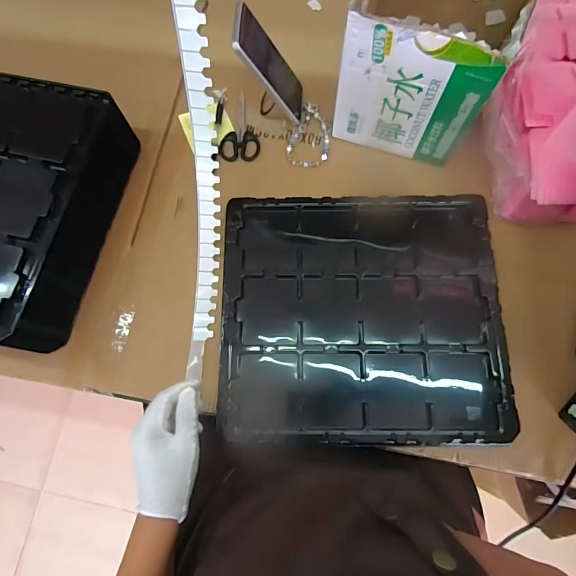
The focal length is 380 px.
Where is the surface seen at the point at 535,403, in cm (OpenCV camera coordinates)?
(32.1, 15.0, 49.8)

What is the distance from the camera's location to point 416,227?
549 millimetres

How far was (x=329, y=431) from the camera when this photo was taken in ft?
1.561

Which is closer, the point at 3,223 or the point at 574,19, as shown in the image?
the point at 3,223

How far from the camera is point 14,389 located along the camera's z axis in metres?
1.228

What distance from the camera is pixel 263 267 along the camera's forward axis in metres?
0.543

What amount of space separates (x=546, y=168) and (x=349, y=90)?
10.34 inches

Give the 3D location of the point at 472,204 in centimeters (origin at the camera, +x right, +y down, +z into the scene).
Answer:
(26.2, -11.8, 54.3)

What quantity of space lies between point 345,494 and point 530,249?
1.384 feet

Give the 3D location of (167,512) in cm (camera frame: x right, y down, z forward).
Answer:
(-11.9, 22.2, 38.0)

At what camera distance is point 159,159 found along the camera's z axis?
61.0cm

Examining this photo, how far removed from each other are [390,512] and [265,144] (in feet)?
1.708

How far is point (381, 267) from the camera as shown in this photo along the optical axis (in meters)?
0.538

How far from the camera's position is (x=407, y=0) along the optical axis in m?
0.514

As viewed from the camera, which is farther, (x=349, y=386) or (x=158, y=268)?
(x=158, y=268)

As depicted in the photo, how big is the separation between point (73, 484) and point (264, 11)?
1375 millimetres

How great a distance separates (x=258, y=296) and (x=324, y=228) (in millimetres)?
138

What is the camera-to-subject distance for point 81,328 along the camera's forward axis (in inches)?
21.36

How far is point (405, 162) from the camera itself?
58.2 centimetres

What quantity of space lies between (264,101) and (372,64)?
218mm
